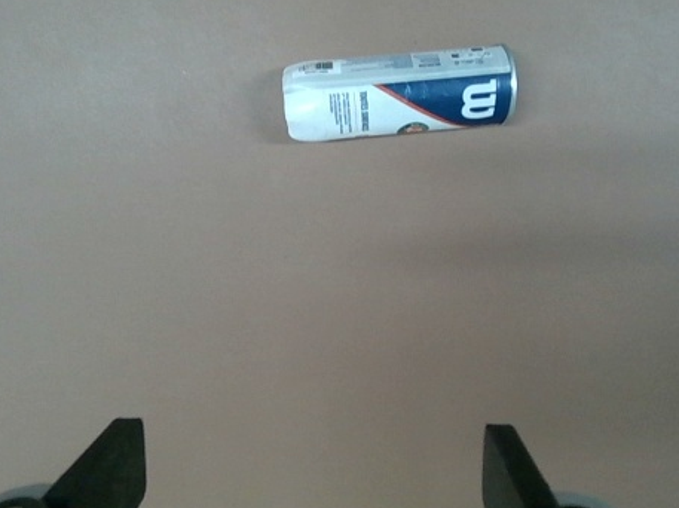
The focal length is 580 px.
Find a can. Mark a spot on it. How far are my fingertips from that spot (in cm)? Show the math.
Where the fingertips would meet: at (314, 457), depth ≈ 16.4 cm
Can: at (381, 95), depth ≈ 51.6 cm
Ahead = object depth - fingertip depth = 51.6 - 16.4 = 35.2 cm
Right of the fingertips ≈ 3.7 cm
Down from the fingertips ≈ -19.1 cm
Distance = sqrt(ahead^2 + right^2 + down^2) = sqrt(35.2^2 + 3.7^2 + (-19.1)^2) = 40.2 cm
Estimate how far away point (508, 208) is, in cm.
61.7
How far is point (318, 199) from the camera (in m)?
0.608
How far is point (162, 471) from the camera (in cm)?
67.5
